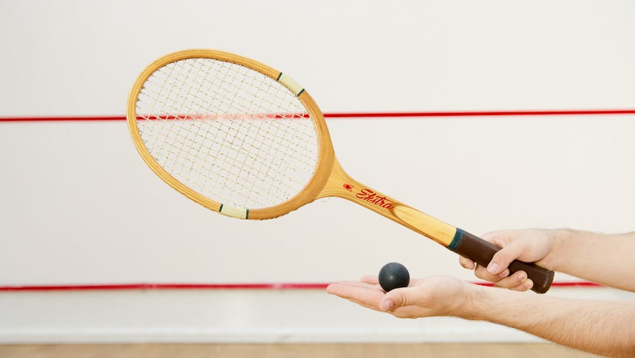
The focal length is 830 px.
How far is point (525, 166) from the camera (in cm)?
175.6
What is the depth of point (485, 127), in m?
1.750
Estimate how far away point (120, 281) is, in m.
1.803
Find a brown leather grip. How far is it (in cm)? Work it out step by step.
Pixel: (487, 254)
Endpoints: (454, 239), (550, 282)
Apparent span = √((550 − 454)² + (282 − 239)²) = 105 px
Physical span ≈ 15.8 cm
Depth = focal length × physical span ÷ apparent span = 830 × 15.8 ÷ 105 = 124.9 cm
